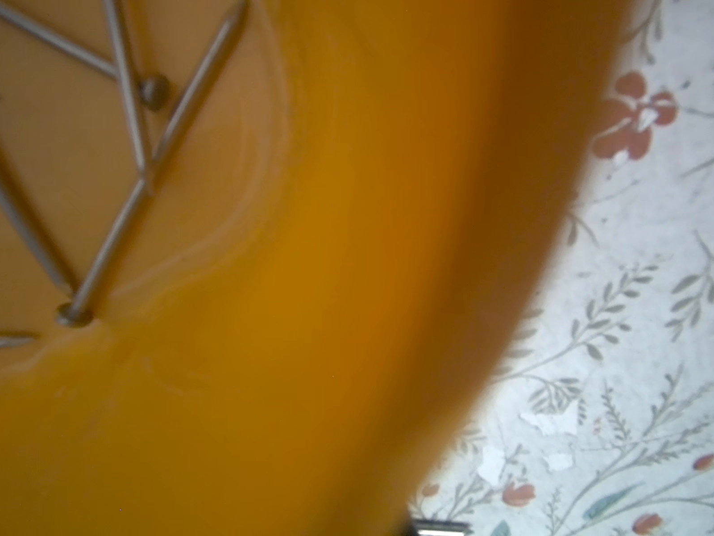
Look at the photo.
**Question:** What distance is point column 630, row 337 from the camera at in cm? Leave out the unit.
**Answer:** 9

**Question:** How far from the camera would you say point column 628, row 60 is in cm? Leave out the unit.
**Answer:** 6

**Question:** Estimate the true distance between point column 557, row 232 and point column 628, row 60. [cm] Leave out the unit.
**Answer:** 4

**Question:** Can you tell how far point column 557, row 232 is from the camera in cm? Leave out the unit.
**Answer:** 8

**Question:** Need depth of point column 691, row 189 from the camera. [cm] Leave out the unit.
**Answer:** 7

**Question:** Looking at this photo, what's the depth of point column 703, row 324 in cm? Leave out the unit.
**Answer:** 9

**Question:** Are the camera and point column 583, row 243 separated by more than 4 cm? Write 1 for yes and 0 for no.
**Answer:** 1

